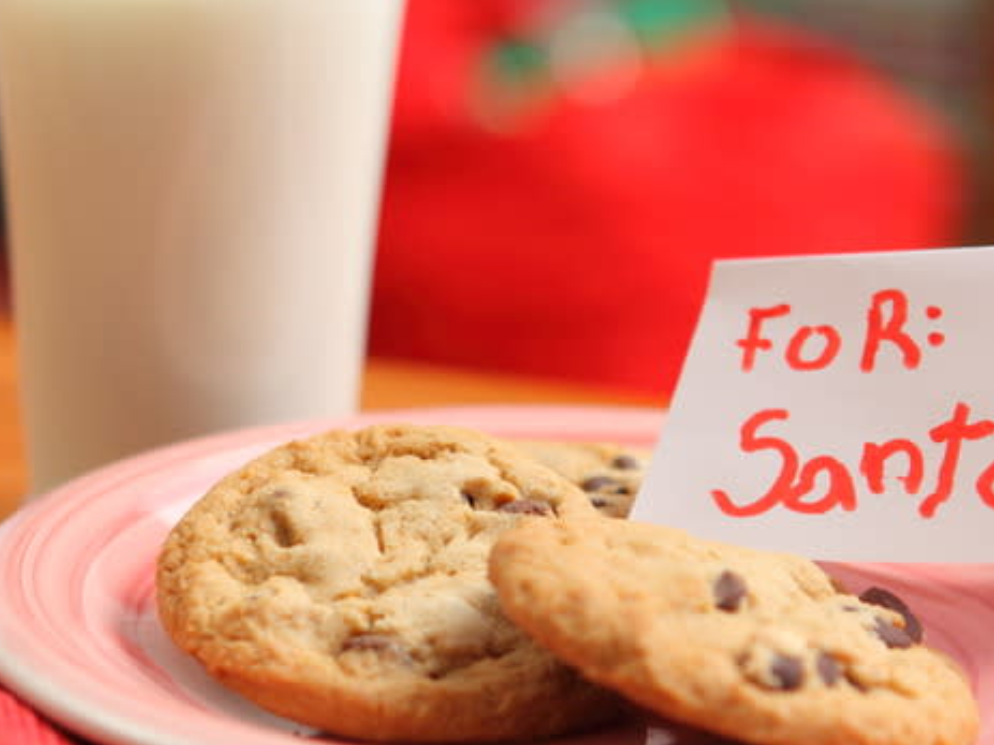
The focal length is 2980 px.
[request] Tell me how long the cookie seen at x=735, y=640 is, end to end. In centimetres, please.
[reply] 7.6
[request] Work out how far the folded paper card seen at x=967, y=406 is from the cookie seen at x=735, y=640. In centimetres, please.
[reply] 9.3
